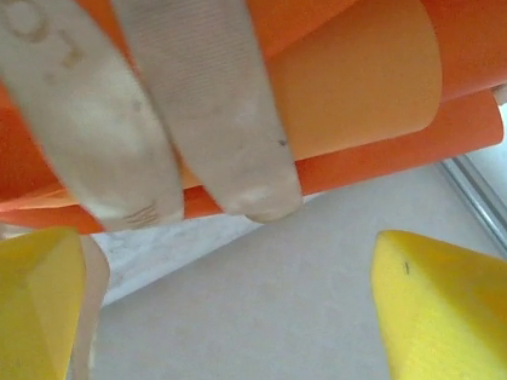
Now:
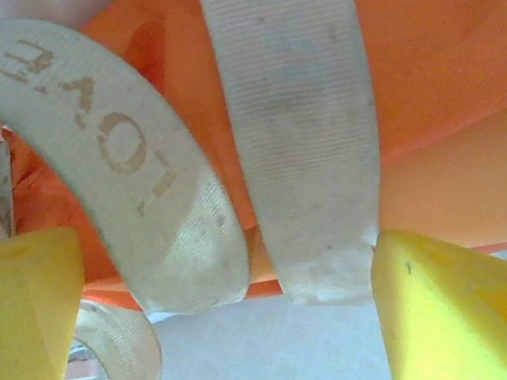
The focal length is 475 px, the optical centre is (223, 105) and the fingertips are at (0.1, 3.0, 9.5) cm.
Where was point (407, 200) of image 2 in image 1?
[301, 96]
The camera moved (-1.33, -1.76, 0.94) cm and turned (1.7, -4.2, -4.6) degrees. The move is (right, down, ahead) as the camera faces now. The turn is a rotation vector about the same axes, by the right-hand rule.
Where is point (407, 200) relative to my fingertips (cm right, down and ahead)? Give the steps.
In image 1: (301, 96)
Lens distortion: small
With the camera's turn undone = (301, 96) rotated by (-1.7, 4.2, 4.6) degrees = (337, 118)
Shift in y = 118 - 200 = -82 px
Pixels from centre = 118 - 105 = 13 px
Depth = (focal length × move down - pixels from centre × move ahead) / shift = (475 × (-1.76) - 13 × 0.94) / (-82) = (-836 - 12.22) / (-82) = -848.22 / (-82) = 10.3 cm
Right of the camera = (x - centre x) × depth / focal length = (407 - 223) × 10.3 / 475 = 4.0 cm
Down from the camera = (y - centre y) × depth / focal length = (200 - 105) × 10.3 / 475 = 2.1 cm
Offset = (right, down, depth) - fingertips = (4.0, 2.1, 10.3) - (0.1, 3.0, 9.5) = (3.9, -0.9, 0.8) cm
If I closed now, would that point be between the fingertips? maybe
